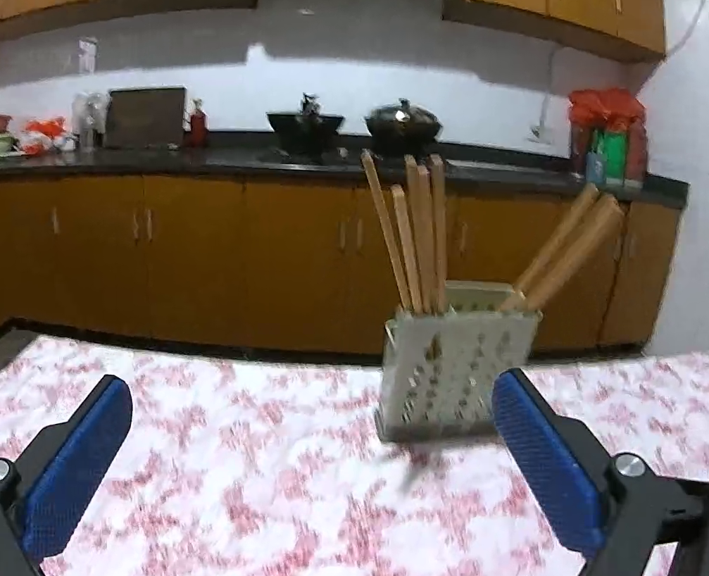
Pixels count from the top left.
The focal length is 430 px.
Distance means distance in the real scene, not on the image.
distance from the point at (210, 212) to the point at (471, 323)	129.5 cm.
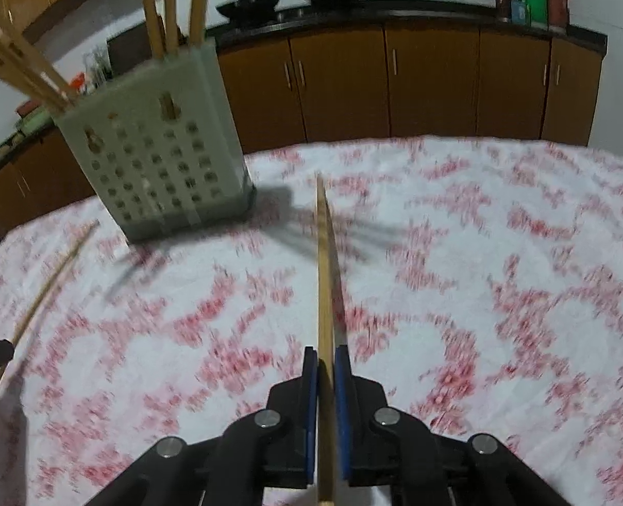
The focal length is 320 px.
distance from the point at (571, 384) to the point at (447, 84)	139.2 cm.
